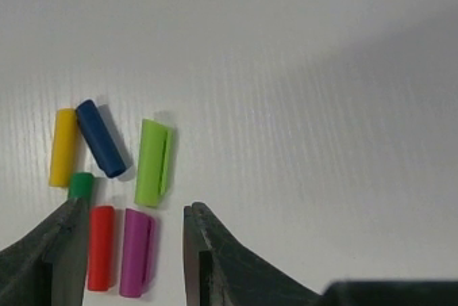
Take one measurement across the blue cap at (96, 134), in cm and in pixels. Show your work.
Physical size ~ 4.3 cm
Opposite edges: (81, 104), (117, 175)
Size in the image = sqrt((117 - 81)**2 + (175 - 104)**2) = 80 px
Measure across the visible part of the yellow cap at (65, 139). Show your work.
Physical size ~ 4.1 cm
Opposite edges: (60, 185), (69, 109)
Size in the image = sqrt((69 - 60)**2 + (185 - 109)**2) = 77 px
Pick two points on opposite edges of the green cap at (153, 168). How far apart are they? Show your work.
Physical size ~ 4.0 cm
Opposite edges: (149, 206), (158, 123)
Size in the image = sqrt((158 - 149)**2 + (206 - 123)**2) = 83 px
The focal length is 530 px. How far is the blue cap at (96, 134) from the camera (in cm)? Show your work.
Depth = focal length * physical size / size in the image = 530 * 4.3 / 80 = 28.5 cm
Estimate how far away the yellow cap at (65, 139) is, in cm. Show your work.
Depth = focal length * physical size / size in the image = 530 * 4.1 / 77 = 28.2 cm
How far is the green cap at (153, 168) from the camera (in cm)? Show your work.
Depth = focal length * physical size / size in the image = 530 * 4.0 / 83 = 25.5 cm
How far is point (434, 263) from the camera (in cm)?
20.7
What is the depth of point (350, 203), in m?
0.223
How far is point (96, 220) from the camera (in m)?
0.263
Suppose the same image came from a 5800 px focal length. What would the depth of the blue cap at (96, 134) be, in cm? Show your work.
Depth = focal length * physical size / size in the image = 5800 * 4.3 / 80 = 311.8 cm
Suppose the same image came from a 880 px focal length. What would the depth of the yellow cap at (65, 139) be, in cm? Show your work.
Depth = focal length * physical size / size in the image = 880 * 4.1 / 77 = 46.9 cm
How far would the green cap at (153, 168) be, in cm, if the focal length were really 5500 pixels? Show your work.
Depth = focal length * physical size / size in the image = 5500 * 4.0 / 83 = 265.1 cm
